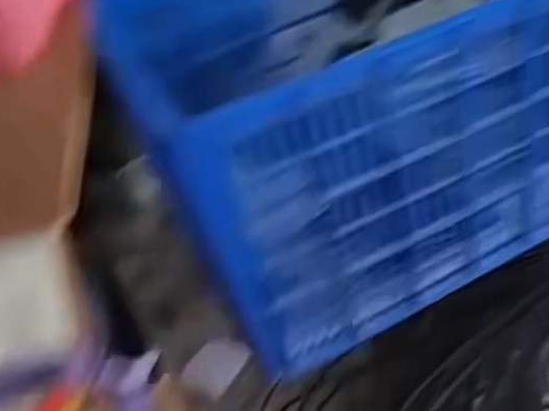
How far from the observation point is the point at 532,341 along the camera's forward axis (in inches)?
47.67

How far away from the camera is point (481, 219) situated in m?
0.951

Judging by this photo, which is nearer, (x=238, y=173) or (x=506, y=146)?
(x=238, y=173)

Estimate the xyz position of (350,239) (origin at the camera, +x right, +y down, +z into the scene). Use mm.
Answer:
(91, 41, 872)

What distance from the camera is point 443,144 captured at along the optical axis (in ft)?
2.798

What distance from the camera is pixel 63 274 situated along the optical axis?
1.695 feet

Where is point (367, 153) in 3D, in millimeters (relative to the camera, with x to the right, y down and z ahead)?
(104, -58, 815)

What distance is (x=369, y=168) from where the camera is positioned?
0.825 m

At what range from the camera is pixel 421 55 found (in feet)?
2.487

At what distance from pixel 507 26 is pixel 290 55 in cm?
50.2

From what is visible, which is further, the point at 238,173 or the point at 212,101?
the point at 212,101

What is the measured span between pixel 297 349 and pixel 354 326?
0.263ft

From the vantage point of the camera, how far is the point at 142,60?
42.38 inches

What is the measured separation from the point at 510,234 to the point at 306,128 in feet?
1.263

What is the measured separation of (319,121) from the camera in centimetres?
76.8

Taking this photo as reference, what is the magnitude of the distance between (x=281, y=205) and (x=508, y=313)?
577mm

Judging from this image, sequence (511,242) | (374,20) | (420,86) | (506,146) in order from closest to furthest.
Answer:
(420,86)
(506,146)
(511,242)
(374,20)

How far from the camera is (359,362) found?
1156 millimetres

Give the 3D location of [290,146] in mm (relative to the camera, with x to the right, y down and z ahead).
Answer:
(18, -63, 790)

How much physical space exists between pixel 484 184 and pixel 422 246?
0.113 metres

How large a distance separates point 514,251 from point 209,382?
0.676 metres

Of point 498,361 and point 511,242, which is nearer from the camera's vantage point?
point 511,242

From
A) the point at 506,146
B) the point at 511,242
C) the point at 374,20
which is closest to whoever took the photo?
the point at 506,146
